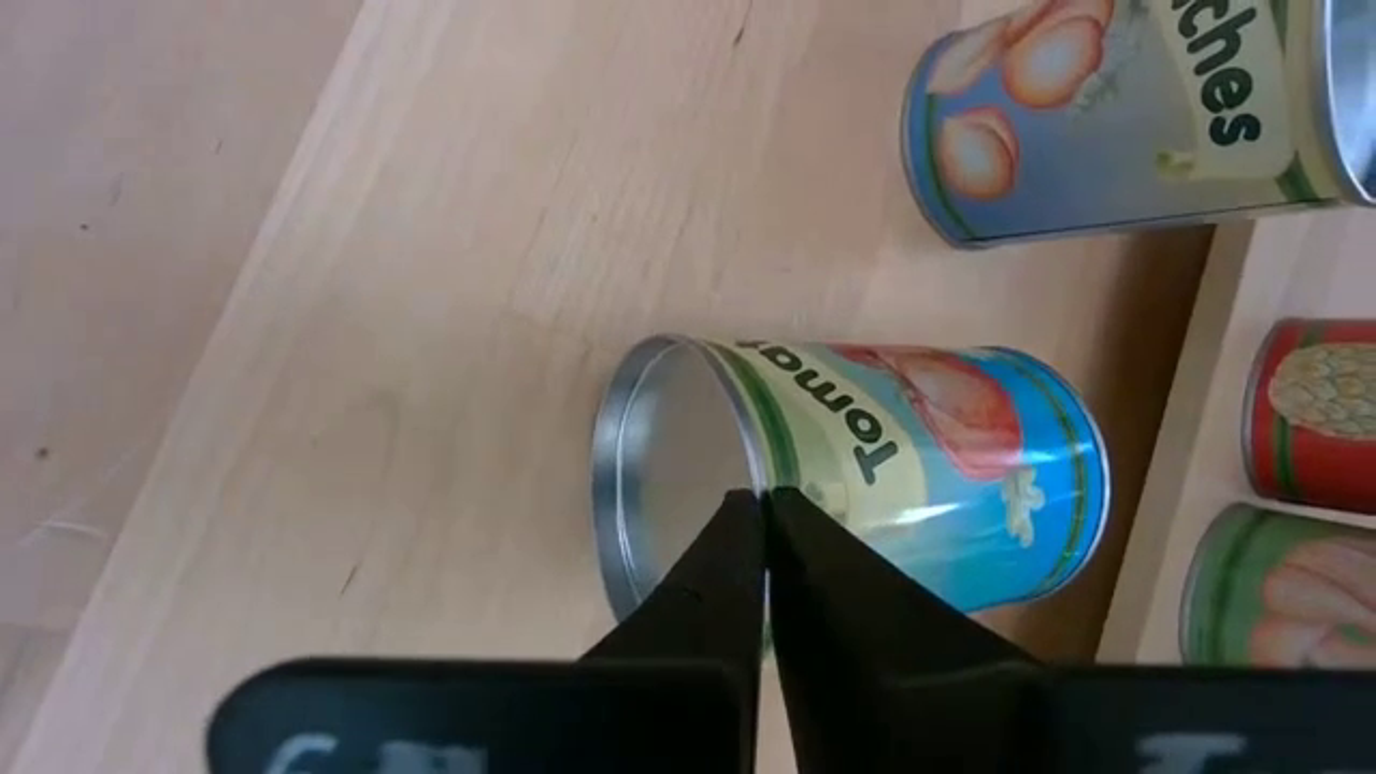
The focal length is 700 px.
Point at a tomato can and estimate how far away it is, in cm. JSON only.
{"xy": [938, 443], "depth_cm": 12.9}
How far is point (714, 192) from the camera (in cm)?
17.2
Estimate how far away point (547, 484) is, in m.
0.16
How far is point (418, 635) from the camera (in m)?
0.15
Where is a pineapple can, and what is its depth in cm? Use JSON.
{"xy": [1312, 388], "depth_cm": 22.1}
